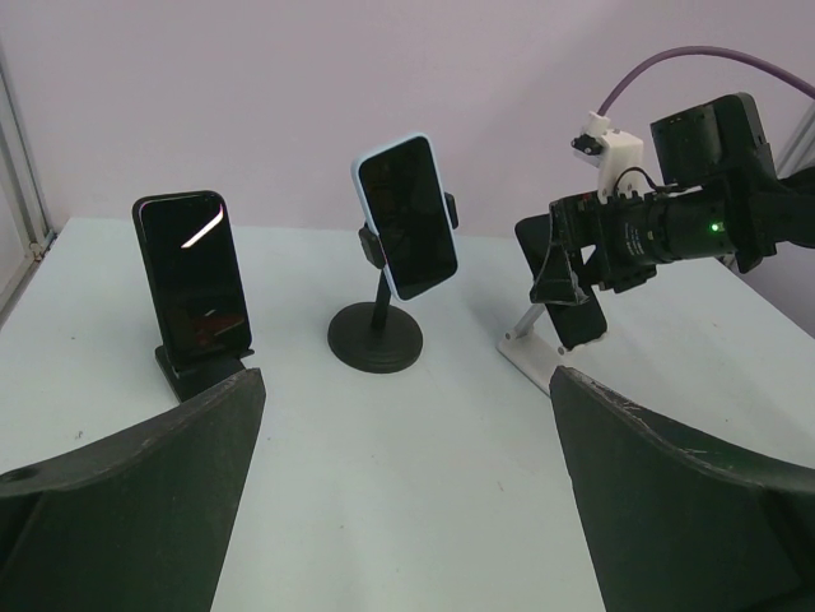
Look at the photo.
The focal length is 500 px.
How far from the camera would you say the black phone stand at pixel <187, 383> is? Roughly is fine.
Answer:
~479mm
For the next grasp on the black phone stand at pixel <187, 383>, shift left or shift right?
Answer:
left
